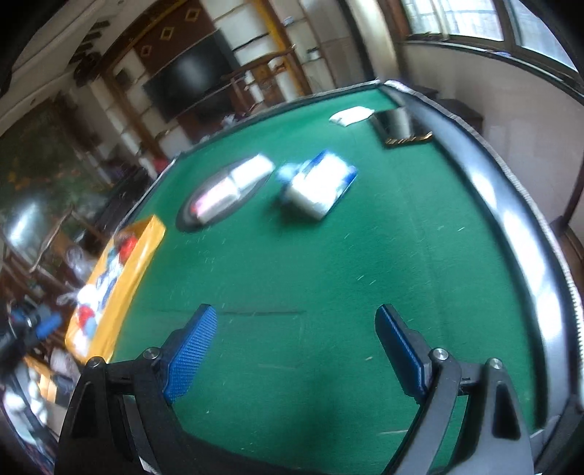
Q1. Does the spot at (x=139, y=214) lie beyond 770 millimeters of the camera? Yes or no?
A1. No

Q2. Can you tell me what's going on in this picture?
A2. Two dark gripper fingers reach over a green tabletop holding a few packages and a dark flat object, with a yellow container of colorful items on the left and a cluttered room behind.

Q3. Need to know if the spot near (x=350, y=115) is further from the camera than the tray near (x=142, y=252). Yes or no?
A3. Yes

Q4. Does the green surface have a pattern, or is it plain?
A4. It is mostly plain green, with light smudges or reflections scattered across it.

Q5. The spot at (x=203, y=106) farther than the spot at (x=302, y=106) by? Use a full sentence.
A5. The offset in depth of the spot at (x=203, y=106) relative to the spot at (x=302, y=106) is 1527 millimeters.

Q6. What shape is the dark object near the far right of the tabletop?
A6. It is flat and roughly rectangular.

